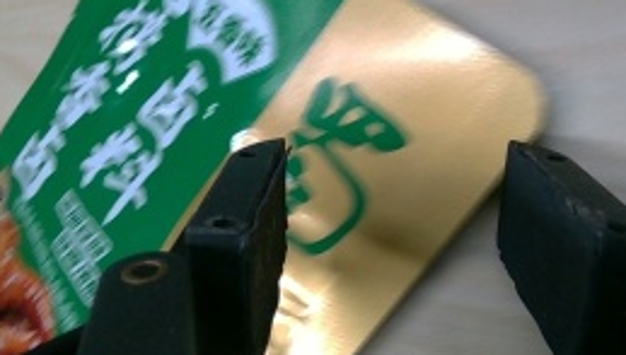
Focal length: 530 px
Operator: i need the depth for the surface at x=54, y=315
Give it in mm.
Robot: The depth of the surface at x=54, y=315 is 157 millimeters.
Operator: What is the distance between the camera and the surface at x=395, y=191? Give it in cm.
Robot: Relative to the camera, the surface at x=395, y=191 sits at a depth of 12.0 centimeters.
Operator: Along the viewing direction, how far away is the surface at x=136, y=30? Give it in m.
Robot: In this image, the depth of the surface at x=136, y=30 is roughly 0.172 meters.
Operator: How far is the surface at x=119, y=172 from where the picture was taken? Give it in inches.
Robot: From where the picture was taken, the surface at x=119, y=172 is about 6.3 inches away.
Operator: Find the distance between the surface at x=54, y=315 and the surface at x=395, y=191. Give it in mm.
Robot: Measured point to point, the surface at x=54, y=315 and the surface at x=395, y=191 are 106 millimeters apart.
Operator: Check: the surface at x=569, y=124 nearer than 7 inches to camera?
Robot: Yes.
